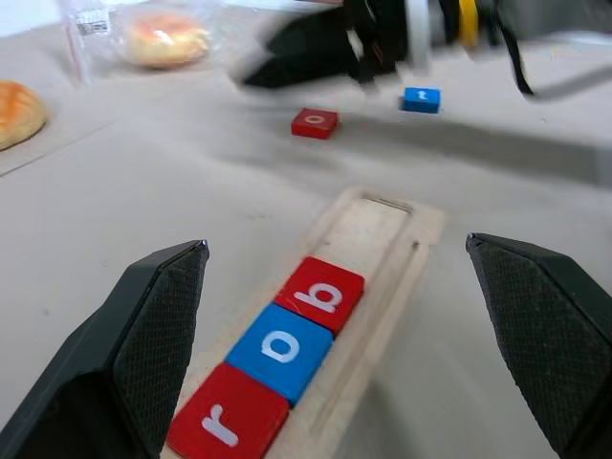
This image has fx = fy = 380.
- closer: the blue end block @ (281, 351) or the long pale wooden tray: The blue end block
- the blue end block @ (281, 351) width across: 3.1 cm
